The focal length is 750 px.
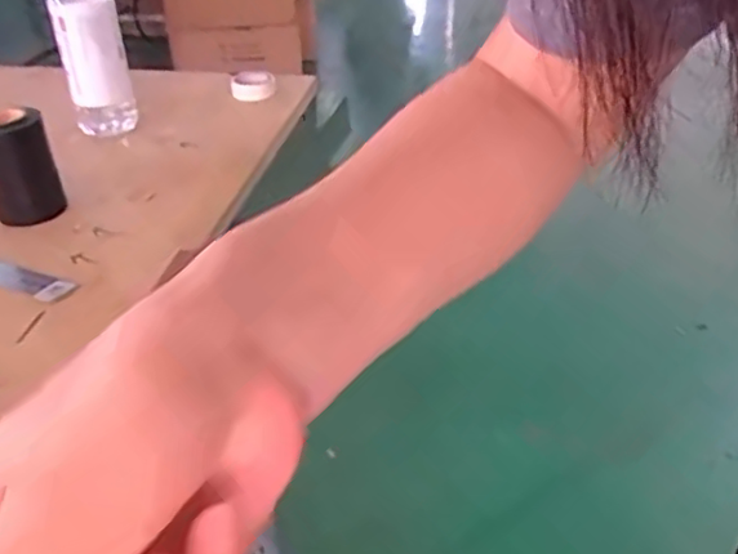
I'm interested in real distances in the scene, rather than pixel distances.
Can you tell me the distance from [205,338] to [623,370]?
1.577 m

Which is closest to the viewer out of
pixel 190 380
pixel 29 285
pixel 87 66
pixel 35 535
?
pixel 35 535

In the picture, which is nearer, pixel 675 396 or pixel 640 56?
pixel 640 56

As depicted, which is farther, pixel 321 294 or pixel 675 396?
pixel 675 396

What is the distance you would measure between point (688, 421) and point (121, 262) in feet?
4.617

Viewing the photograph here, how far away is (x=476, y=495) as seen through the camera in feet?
4.892

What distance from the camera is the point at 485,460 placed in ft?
4.932

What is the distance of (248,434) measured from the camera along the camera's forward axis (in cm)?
19.2

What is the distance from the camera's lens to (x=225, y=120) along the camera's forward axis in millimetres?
888

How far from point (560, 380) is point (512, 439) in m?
0.167

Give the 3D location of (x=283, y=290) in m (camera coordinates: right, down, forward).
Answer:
(-0.024, 0.004, 0.212)

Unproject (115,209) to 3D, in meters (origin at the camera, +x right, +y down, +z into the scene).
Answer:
(-0.233, -0.063, 0.699)

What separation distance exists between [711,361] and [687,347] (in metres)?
0.068

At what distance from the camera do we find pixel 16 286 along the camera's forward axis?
60.3 centimetres

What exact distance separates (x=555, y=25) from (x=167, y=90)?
714 mm

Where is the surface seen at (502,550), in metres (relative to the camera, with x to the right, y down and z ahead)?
(0.268, 0.548, 1.503)

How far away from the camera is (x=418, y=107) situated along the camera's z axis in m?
0.320

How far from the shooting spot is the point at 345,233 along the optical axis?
0.243 metres

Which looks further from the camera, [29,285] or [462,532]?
[462,532]

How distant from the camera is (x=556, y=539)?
1540 millimetres

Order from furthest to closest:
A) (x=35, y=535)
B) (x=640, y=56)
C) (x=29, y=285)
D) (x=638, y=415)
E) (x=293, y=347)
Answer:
1. (x=638, y=415)
2. (x=29, y=285)
3. (x=640, y=56)
4. (x=293, y=347)
5. (x=35, y=535)

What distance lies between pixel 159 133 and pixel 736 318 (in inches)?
55.17

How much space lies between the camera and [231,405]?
7.43 inches
